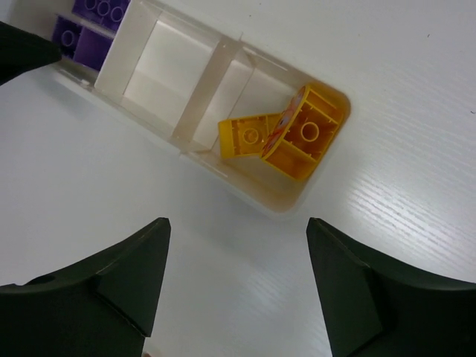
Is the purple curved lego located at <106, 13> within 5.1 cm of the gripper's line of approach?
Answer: no
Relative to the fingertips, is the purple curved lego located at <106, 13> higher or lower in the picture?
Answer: higher
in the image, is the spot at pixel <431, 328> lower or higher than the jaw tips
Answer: lower
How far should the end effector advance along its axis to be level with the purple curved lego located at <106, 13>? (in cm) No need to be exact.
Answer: about 21 cm
